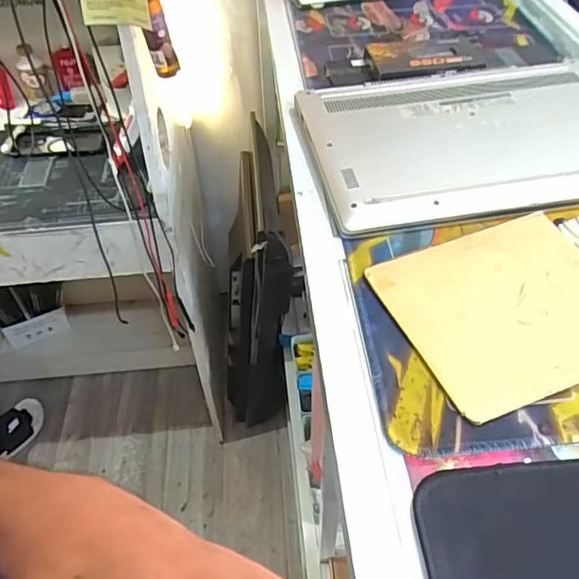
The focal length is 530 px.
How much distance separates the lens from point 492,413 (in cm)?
30.8

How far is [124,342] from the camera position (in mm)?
1540

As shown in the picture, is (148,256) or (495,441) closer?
(495,441)

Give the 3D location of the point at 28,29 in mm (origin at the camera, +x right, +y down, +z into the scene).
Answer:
(-539, -535, 1116)

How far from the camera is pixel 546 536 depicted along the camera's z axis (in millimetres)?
262

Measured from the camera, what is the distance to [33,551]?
0.178 m

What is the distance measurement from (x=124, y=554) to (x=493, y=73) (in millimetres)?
563

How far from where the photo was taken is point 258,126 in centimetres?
125.3

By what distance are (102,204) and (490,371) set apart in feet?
2.465

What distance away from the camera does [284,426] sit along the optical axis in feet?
4.644

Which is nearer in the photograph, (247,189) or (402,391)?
(402,391)

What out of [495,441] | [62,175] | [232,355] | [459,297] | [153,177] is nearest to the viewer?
[495,441]

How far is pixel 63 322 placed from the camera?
1.524m

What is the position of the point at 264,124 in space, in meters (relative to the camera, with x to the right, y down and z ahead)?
(-0.058, -0.383, 1.247)

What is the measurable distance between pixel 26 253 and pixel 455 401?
819 mm

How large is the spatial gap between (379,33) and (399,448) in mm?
568

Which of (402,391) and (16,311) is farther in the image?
(16,311)

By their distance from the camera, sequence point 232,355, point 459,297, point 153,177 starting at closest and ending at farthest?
1. point 459,297
2. point 153,177
3. point 232,355

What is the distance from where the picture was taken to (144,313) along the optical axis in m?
1.573

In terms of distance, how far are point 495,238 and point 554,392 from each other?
0.442ft

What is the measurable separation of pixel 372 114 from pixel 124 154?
0.543 m

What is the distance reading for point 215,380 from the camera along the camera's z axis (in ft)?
4.801

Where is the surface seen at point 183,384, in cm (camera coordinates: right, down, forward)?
(-31.2, 28.0, 155.2)
